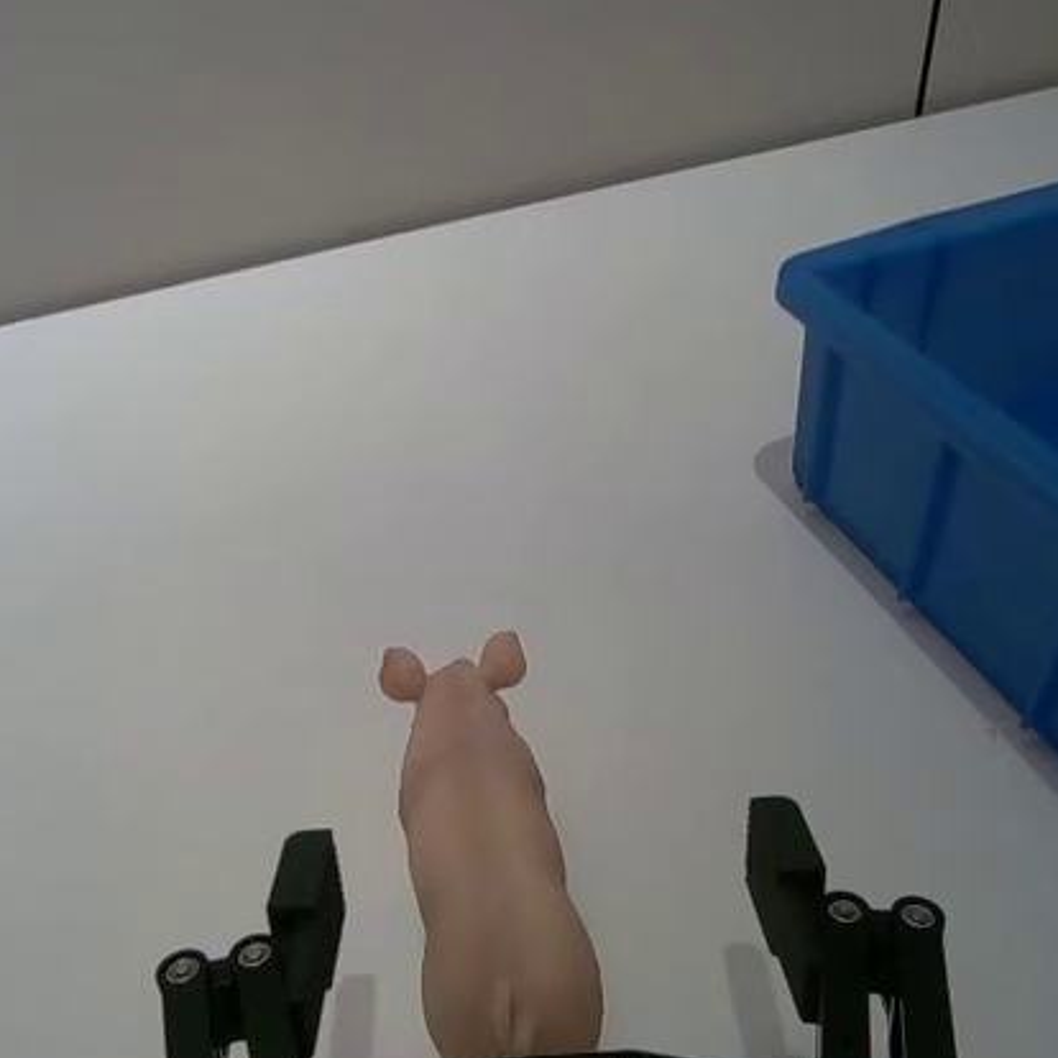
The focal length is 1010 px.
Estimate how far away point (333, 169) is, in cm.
44.7
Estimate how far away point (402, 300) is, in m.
0.412
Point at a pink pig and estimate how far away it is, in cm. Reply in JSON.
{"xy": [509, 972], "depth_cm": 15.5}
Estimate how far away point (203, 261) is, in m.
0.447
